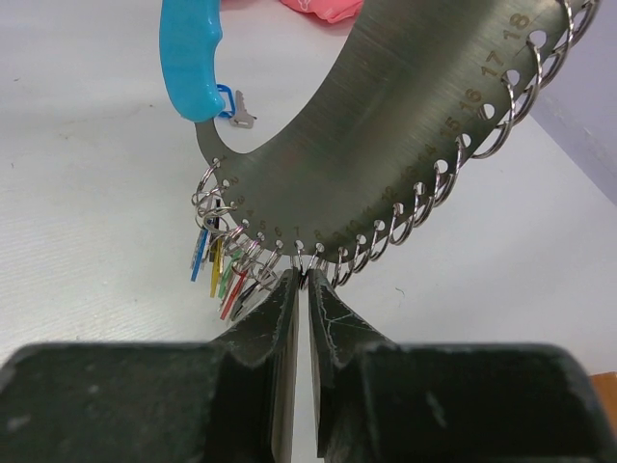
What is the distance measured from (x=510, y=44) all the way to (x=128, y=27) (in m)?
0.410

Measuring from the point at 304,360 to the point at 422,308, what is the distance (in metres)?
0.118

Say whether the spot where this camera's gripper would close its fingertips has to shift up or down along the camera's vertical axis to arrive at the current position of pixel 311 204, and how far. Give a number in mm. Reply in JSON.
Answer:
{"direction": "up", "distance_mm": 28}

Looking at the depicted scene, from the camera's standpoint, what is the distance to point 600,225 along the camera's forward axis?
466 mm

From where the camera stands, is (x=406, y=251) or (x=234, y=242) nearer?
(x=234, y=242)

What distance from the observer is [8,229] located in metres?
0.253

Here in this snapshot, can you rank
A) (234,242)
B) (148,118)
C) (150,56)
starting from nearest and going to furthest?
1. (234,242)
2. (148,118)
3. (150,56)

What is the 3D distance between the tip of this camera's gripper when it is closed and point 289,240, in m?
0.016

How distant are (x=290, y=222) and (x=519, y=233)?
352mm

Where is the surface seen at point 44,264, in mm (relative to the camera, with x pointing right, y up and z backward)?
(-175, -21, -248)

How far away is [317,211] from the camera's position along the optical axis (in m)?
0.146

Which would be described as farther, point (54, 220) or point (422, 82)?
point (54, 220)

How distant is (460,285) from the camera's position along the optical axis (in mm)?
349

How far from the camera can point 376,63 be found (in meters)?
0.120

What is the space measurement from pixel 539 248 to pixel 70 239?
44.5cm

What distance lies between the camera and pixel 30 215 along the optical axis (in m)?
0.262

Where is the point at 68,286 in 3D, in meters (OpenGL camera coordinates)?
(-0.158, -0.036, -0.246)

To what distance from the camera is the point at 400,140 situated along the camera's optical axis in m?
0.125

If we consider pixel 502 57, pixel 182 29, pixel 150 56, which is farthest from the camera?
pixel 150 56

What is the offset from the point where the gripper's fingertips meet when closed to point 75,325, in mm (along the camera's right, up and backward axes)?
(-145, -42, -86)

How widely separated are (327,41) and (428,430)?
1.755ft

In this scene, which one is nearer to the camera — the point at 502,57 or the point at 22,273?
the point at 502,57

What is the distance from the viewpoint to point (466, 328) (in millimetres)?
325

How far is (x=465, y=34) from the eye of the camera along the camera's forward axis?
0.355 ft

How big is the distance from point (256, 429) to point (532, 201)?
1.588ft

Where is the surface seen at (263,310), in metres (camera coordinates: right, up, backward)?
(-0.012, -0.020, -0.099)

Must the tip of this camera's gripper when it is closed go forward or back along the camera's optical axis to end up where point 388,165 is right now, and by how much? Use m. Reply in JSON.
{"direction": "back", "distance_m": 0.020}
